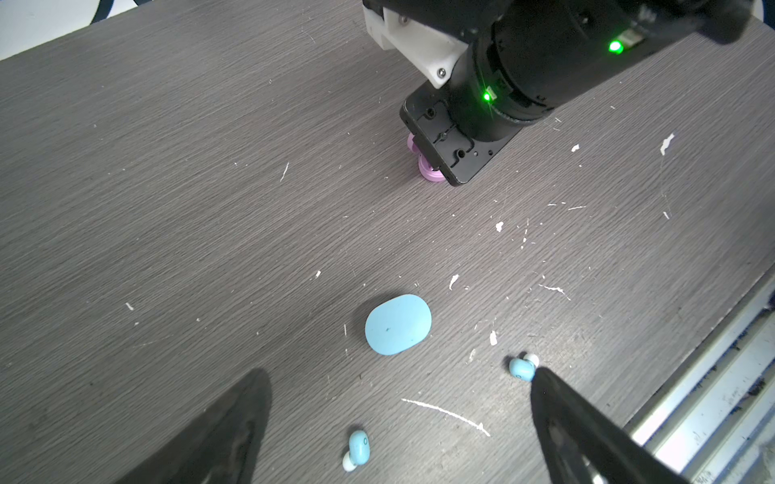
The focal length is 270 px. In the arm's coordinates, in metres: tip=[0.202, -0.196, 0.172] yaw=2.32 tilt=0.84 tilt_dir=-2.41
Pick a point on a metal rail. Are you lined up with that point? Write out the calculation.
Metal rail: at (713, 398)
Where the gripper would land if lowered vertically: (391, 360)
Gap right in the picture ≈ 0.286 m
Gap up in the picture ≈ -0.031 m
Picture right, in the arm's axes = (cos(yaw), sin(yaw)) = (cos(2.32), sin(2.32)) = (-0.681, 0.732)
Picture up, in the arm's axes = (-sin(yaw), cos(yaw)) = (-0.732, -0.681)
Move = gap right × picture right + gap up × picture up = 0.286 × (-0.681, 0.732) + (-0.031) × (-0.732, -0.681) = (-0.172, 0.230) m
Target = tip + move = (0.202, -0.196) + (-0.172, 0.230) = (0.030, 0.034) m
Length of the move = √((-0.172)² + 0.230²) = 0.287 m
Lined up (within 0.02 m)? 0.287 ≥ 0.02, so no
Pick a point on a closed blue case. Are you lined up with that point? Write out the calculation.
Closed blue case: at (397, 324)
Where the gripper would land if lowered vertically: (391, 360)
Gap right in the picture ≈ 0.005 m
Gap up in the picture ≈ 0.027 m
Picture right, in the arm's axes = (cos(yaw), sin(yaw)) = (cos(2.32), sin(2.32)) = (-0.681, 0.732)
Picture up, in the arm's axes = (-sin(yaw), cos(yaw)) = (-0.732, -0.681)
Move = gap right × picture right + gap up × picture up = 0.005 × (-0.681, 0.732) + 0.027 × (-0.732, -0.681) = (-0.023, -0.015) m
Target = tip + move = (0.202, -0.196) + (-0.023, -0.015) = (0.179, -0.211) m
Length of the move = √((-0.023)² + (-0.015)²) = 0.027 m
Lined up (within 0.02 m)? 0.027 ≥ 0.02, so no
